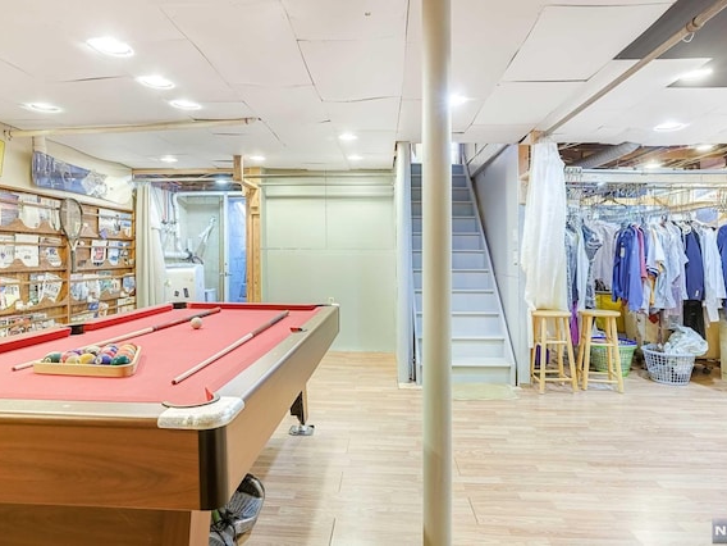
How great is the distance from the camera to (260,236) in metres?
5.58

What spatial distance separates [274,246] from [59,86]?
10.5 ft

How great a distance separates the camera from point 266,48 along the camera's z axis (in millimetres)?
2227

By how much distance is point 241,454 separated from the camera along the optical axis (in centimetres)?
104

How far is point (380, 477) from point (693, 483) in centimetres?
170

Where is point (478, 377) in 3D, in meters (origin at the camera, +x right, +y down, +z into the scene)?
(1.11, 1.01, 4.03)

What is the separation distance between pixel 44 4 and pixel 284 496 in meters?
2.57

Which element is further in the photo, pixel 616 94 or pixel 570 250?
pixel 570 250

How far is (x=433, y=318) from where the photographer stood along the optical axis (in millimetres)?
1686

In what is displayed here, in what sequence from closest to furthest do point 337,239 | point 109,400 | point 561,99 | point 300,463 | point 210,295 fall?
point 109,400 → point 300,463 → point 561,99 → point 337,239 → point 210,295

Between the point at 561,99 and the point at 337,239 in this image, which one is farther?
the point at 337,239

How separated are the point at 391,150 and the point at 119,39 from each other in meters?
2.86

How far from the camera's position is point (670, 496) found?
2.16m

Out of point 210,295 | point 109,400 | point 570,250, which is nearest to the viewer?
point 109,400

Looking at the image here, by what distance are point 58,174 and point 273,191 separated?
2.39m

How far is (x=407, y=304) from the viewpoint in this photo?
165 inches

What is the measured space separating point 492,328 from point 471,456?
2.03m

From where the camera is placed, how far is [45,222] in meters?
3.88

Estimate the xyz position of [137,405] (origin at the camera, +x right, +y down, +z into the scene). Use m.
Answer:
(-0.54, 0.32, 0.99)

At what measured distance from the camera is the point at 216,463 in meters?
0.91

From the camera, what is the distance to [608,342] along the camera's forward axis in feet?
12.7

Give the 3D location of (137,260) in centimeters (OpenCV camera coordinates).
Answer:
(-287, -16, 528)

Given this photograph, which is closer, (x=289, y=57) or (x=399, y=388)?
(x=289, y=57)
